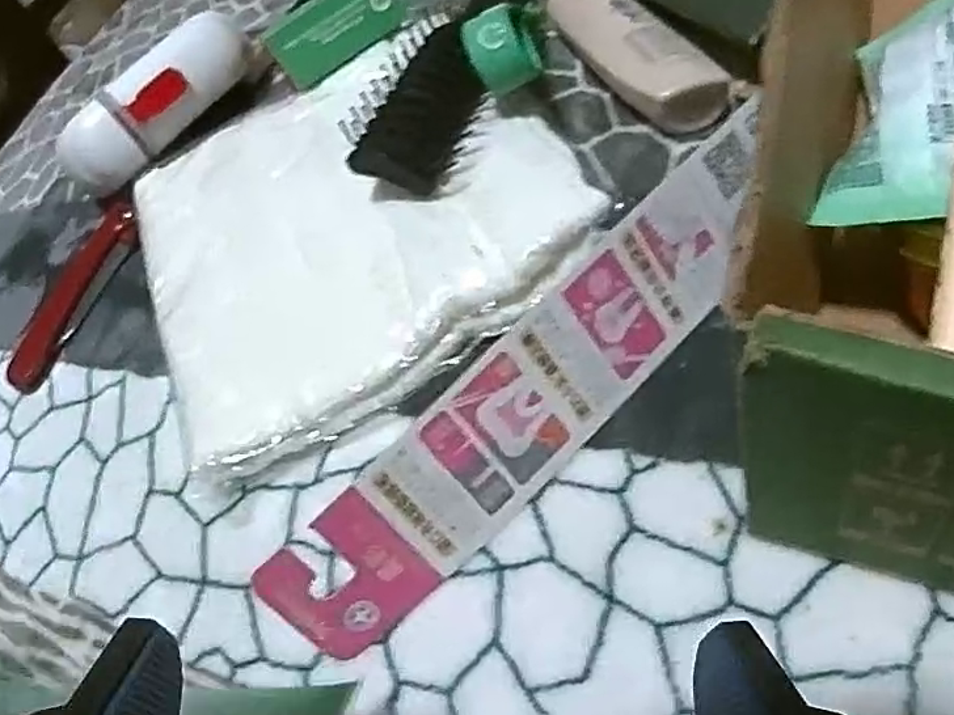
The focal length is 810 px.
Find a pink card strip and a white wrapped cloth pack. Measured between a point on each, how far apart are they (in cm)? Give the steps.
Pink card strip: at (519, 392), depth ~ 21.1 cm
White wrapped cloth pack: at (362, 261), depth ~ 25.9 cm
Difference in the image plane ~ 6.4 cm
Depth difference = 25.9 - 21.1 = 4.8 cm
Straight-line distance = sqrt(difference in the image plane**2 + depth difference**2) = sqrt(6.4**2 + 4.8**2) = 8.0 cm
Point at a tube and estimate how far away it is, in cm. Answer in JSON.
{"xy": [624, 45], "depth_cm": 26.9}
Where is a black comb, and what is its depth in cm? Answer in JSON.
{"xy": [421, 117], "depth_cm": 26.3}
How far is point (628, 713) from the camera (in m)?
0.183
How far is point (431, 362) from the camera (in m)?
0.240
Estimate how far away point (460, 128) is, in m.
0.265
